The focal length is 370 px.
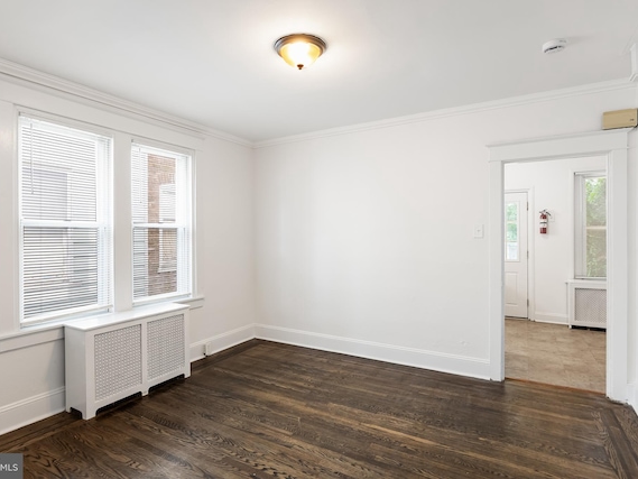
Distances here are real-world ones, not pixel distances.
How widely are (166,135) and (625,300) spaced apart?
4.50m

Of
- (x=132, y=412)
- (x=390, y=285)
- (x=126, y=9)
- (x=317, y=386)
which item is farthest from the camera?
(x=390, y=285)

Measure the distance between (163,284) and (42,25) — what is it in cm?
253

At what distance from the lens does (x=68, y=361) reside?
294cm

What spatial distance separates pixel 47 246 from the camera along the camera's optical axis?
9.69 feet

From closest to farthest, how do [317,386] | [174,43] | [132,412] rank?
[174,43] < [132,412] < [317,386]

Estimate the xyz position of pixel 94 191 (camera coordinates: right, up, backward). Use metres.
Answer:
(-2.04, 0.44, -3.31)

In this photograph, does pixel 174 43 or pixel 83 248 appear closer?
pixel 174 43

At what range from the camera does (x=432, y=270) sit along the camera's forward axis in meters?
4.03

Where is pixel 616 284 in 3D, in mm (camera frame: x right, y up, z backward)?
(2481, -374, -3223)

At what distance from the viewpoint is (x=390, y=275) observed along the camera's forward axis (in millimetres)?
4248

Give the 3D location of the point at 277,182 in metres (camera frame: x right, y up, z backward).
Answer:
(-0.56, 0.77, -5.00)

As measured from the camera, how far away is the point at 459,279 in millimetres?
3893

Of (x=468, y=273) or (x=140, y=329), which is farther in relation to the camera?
(x=468, y=273)

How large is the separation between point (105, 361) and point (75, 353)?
0.76 ft

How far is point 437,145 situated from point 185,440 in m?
3.54

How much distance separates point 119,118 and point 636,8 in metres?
3.87

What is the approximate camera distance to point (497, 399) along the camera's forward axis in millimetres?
3260

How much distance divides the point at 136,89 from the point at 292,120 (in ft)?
5.35

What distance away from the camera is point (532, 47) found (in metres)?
2.62

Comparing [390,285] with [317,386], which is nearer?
[317,386]

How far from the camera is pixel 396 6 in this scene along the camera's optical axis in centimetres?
210

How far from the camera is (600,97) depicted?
3304mm
